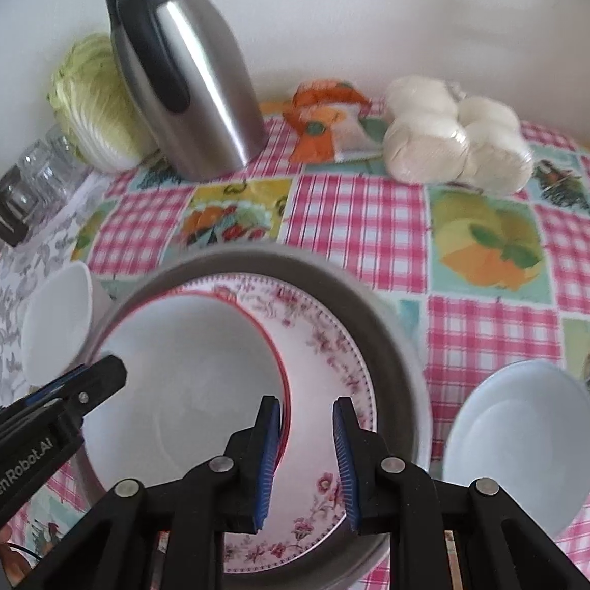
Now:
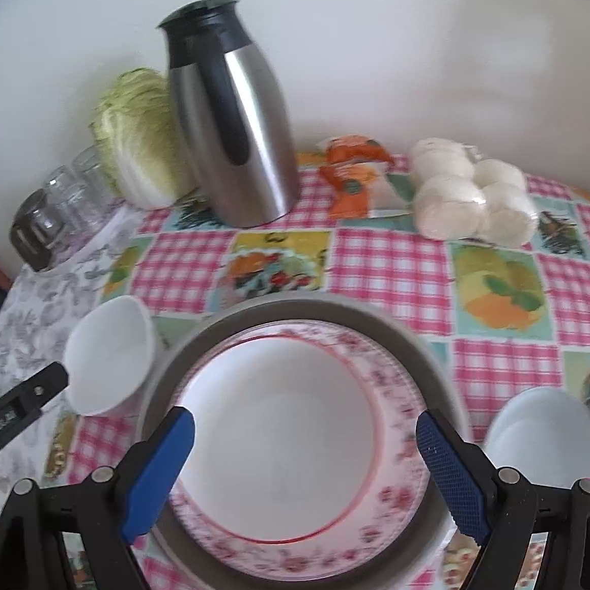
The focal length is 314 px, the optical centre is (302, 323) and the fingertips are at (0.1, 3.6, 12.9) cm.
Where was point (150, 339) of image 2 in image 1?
[91, 303]
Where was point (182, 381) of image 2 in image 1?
[99, 343]
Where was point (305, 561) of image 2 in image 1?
[232, 550]
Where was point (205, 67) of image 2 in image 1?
[131, 21]
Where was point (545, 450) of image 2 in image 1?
[533, 436]
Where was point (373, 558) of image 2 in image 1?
[306, 555]
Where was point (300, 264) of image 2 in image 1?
[255, 215]
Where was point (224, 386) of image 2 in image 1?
[143, 349]
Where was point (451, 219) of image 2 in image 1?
[427, 158]
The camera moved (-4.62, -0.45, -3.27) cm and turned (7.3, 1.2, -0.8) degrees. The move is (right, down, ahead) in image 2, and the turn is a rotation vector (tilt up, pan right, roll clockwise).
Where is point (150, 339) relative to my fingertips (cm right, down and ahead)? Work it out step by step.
In image 1: (91, 303)
Lens distortion: too large to triangulate
Estimated depth: about 23.6 cm
Right of the camera: about -12.5 cm
Down from the camera: about 1.3 cm
Offset = (right, down, depth) - fingertips = (-12.5, 1.3, 23.6) - (0.1, 3.6, 12.9) = (-12.6, -2.3, 10.7) cm
Between the fingers? no
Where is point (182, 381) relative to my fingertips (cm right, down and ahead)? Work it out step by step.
In image 1: (99, 343)
Lens distortion: too large to triangulate
Estimated depth: about 21.9 cm
Right of the camera: about -9.0 cm
Down from the camera: about 4.4 cm
Offset = (right, down, depth) - fingertips = (-9.0, 4.4, 21.9) - (0.1, 3.6, 12.9) = (-9.1, 0.8, 9.0) cm
Between the fingers? no
